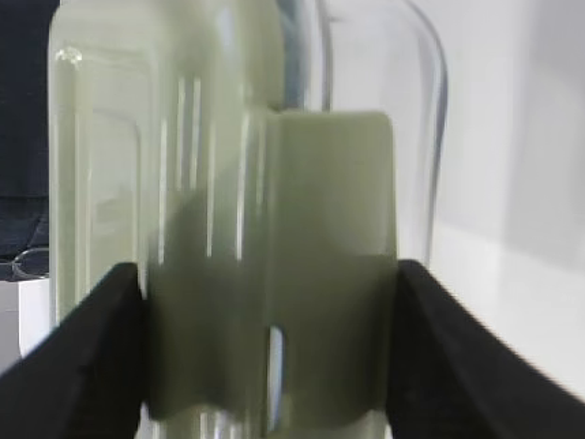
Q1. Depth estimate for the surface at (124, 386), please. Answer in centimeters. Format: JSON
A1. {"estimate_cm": 9.9}

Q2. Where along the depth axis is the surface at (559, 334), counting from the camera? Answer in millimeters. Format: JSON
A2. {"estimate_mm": 190}

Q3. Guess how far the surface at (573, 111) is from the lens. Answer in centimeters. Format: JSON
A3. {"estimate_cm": 17.9}

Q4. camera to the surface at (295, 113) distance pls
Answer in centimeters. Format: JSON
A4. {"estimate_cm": 9.0}

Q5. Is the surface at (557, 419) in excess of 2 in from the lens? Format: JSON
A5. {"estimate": true}

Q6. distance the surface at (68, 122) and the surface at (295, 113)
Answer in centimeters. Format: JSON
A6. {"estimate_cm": 7.9}

